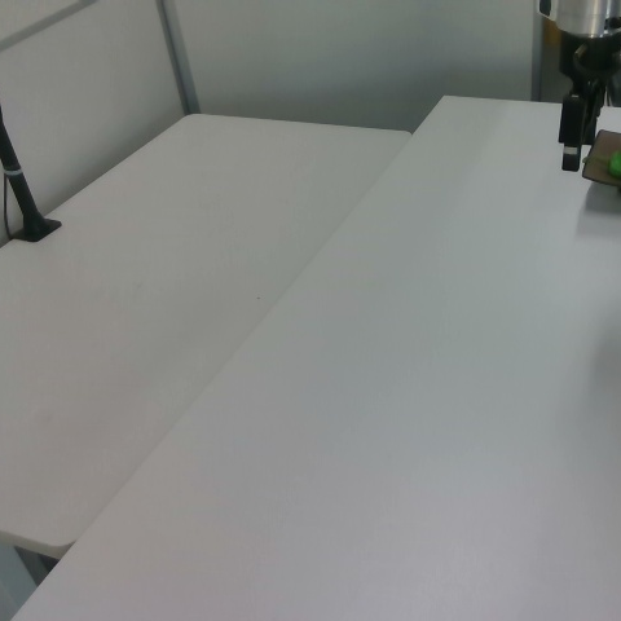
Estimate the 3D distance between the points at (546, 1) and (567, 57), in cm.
8.3
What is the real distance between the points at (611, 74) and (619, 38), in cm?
4.3
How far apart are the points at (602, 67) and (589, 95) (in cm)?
3.7
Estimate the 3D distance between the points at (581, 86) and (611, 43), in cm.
5.9
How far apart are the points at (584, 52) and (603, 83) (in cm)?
11.7
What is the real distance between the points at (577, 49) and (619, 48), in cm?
5.4
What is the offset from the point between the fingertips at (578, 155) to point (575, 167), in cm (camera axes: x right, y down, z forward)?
-1.6, 2.4, -4.7
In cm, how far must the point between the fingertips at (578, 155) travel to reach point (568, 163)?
5.6
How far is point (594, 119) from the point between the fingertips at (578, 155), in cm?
5.7
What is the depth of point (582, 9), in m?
0.923
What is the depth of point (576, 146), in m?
1.002
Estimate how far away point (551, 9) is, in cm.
98.3
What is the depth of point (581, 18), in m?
0.929
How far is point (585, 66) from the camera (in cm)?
96.4
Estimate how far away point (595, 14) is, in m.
0.922
